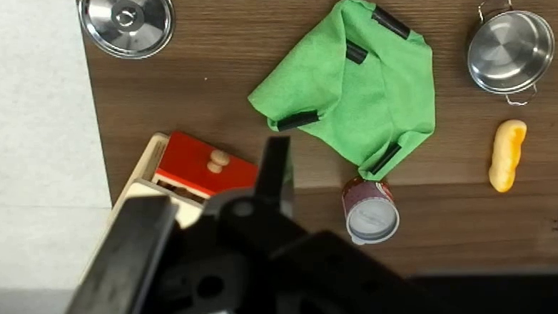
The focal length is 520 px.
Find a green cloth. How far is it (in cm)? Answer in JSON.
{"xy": [371, 97], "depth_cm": 61.8}
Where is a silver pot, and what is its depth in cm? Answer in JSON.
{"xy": [510, 43], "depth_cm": 61.4}
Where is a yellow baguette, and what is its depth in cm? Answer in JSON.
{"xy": [510, 130], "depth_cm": 65.5}
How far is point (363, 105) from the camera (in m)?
0.62
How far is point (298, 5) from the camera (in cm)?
57.9
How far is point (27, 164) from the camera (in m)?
1.49
